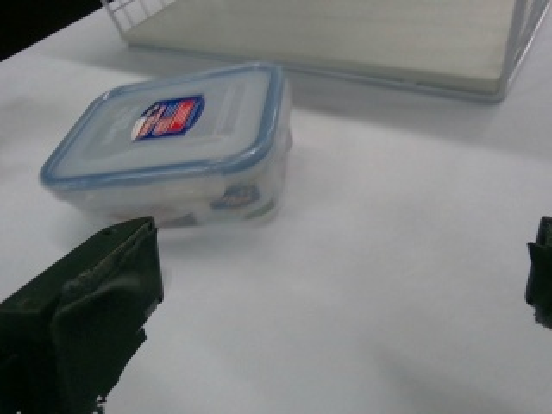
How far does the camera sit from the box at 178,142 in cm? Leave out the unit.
19.0

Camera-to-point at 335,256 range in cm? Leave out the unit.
18.2

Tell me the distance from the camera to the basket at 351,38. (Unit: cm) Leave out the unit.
29.2

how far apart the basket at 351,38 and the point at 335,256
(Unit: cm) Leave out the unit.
19.4

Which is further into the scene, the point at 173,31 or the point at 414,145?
point at 173,31

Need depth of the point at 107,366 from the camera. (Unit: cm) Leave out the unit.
7.0

